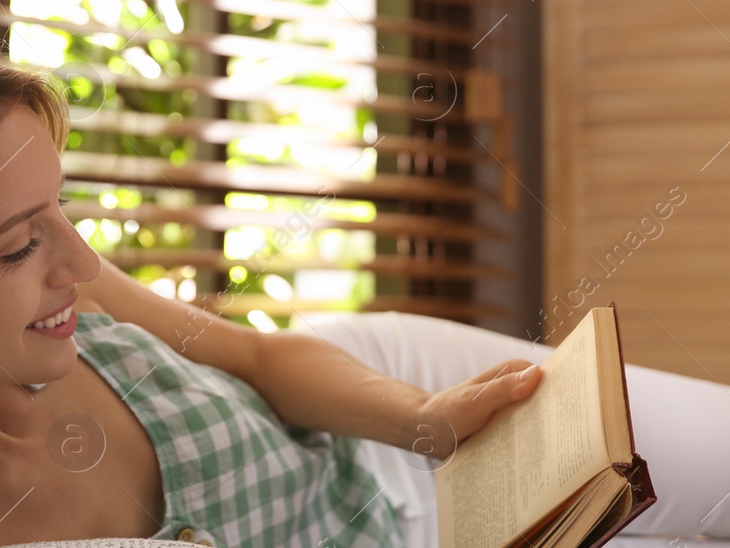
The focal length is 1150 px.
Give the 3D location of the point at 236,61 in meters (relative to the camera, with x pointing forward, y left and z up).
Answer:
(2.45, 0.28, 0.46)

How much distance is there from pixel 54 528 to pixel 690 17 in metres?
1.91

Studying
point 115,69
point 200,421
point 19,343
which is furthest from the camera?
point 115,69

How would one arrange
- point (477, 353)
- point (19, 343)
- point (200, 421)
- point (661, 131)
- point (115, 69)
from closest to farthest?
point (19, 343) < point (200, 421) < point (477, 353) < point (115, 69) < point (661, 131)

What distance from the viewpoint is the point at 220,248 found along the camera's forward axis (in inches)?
86.6

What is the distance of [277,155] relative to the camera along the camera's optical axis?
258 centimetres

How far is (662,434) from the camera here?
4.33 ft

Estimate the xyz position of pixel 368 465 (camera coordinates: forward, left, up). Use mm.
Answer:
(1380, -3, -229)

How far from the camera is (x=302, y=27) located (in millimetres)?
2572

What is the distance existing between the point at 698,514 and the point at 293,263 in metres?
0.95

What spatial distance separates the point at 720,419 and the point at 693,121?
1256mm

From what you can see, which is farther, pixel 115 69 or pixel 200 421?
pixel 115 69

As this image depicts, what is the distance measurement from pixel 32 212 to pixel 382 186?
142 cm

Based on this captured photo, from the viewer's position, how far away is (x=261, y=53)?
208 centimetres

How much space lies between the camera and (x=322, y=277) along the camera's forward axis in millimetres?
2986

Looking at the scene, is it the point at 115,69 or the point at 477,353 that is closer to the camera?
the point at 477,353

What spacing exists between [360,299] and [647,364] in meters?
0.62

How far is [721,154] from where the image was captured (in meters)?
2.46

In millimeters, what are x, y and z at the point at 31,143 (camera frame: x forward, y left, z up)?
(951, 283, 111)

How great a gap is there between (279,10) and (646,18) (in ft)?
2.75

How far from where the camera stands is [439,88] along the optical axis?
251cm

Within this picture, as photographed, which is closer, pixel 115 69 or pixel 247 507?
pixel 247 507

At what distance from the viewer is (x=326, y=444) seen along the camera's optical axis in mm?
1269
